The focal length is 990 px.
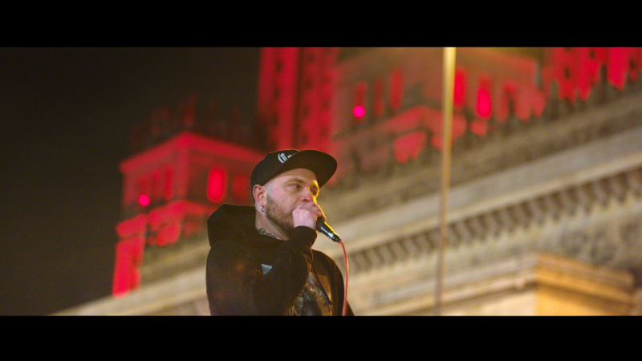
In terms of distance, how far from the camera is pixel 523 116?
2312cm

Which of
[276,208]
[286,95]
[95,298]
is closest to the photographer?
[276,208]

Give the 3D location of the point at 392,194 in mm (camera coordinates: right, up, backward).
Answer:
(1811, -354, -24891)

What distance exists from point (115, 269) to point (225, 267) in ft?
14.1

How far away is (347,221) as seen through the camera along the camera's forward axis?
24594mm

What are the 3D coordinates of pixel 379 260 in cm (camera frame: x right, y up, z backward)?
(142, -195, -2411)

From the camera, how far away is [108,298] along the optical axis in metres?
9.44

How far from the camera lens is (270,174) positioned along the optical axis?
5379 millimetres

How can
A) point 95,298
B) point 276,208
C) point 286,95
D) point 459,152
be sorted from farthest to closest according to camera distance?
point 459,152 → point 286,95 → point 95,298 → point 276,208

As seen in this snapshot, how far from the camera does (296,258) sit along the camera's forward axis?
16.4ft

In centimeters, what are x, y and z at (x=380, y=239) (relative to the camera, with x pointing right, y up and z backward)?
(147, -145, -2423)

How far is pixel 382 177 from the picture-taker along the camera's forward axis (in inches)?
965

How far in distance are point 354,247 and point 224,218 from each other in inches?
741

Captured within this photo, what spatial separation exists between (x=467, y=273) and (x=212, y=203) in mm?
9554

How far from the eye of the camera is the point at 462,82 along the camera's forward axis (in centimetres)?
2277

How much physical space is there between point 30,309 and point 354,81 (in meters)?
9.38

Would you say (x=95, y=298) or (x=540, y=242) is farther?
(x=540, y=242)

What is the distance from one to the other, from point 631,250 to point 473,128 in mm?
5601

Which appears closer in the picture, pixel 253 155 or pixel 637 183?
pixel 253 155

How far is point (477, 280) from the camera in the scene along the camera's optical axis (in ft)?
55.7

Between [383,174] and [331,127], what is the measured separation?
14.3 meters

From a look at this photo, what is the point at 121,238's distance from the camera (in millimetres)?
9062

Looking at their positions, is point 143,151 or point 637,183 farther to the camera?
point 637,183
